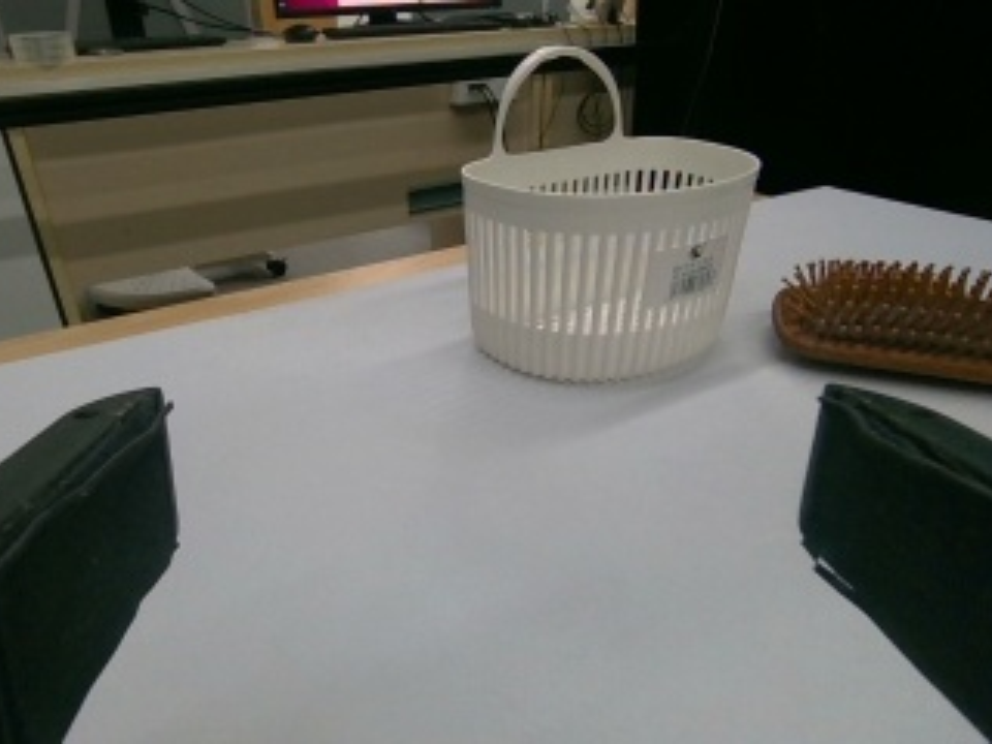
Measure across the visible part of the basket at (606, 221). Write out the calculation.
Real size ≈ 14.0 cm
Edge pixels: (467, 191), (736, 253)
Size in the image = sqrt((736 - 467)^2 + (253 - 191)^2) = 276 px
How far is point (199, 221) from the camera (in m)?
1.447
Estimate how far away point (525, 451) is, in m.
0.304
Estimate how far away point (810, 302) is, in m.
0.366
